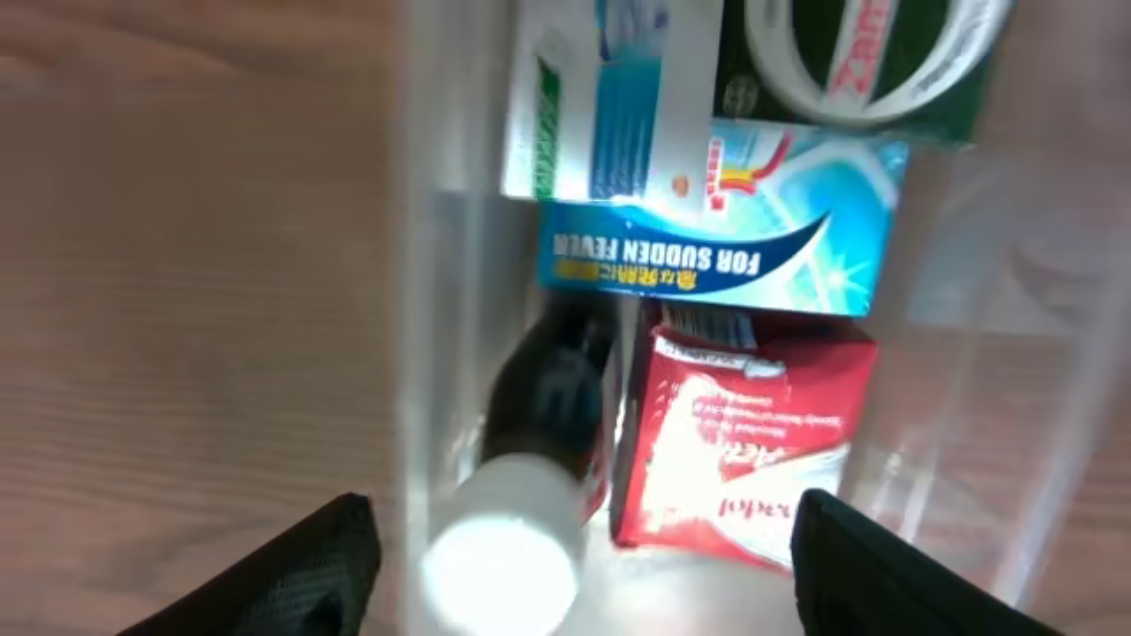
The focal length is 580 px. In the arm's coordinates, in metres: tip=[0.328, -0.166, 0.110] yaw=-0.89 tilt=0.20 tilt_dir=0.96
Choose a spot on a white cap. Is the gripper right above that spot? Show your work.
White cap: pixel (500, 580)
Where the gripper would land: (586, 326)
Error right in the image ≈ -0.012 m
Error up in the image ≈ -0.016 m
Image right, in the arm's axes = (cos(yaw), sin(yaw)) = (cos(-0.89), sin(-0.89)) = (0.629, -0.777)
Image up, in the arm's axes = (-sin(yaw), cos(yaw)) = (0.777, 0.629)
Move = error right × image right + error up × image up = -0.012 × (0.629, -0.777) + (-0.016) × (0.777, 0.629) = (-0.020, -0.001) m
Target = tip + move = (0.328, -0.166) + (-0.020, -0.001) = (0.308, -0.167) m
Distance to move = √((-0.020)² + (-0.001)²) = 0.02002 m
Lined up (within 0.02 m)? 0.02002 ≥ 0.02, so no
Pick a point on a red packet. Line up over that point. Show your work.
Red packet: pixel (748, 408)
Where the gripper would land: (586, 326)
Error right in the image ≈ 0.050 m
Error up in the image ≈ -0.013 m
Image right, in the arm's axes = (cos(yaw), sin(yaw)) = (cos(-0.89), sin(-0.89)) = (0.629, -0.777)
Image up, in the arm's axes = (-sin(yaw), cos(yaw)) = (0.777, 0.629)
Move = error right × image right + error up × image up = 0.050 × (0.629, -0.777) + (-0.013) × (0.777, 0.629) = (0.021, -0.047) m
Target = tip + move = (0.328, -0.166) + (0.021, -0.047) = (0.349, -0.213) m
Distance to move = √(0.021² + (-0.047)²) = 0.051 m
Lined up already (within 0.02 m)? 0.051 ≥ 0.02, so no
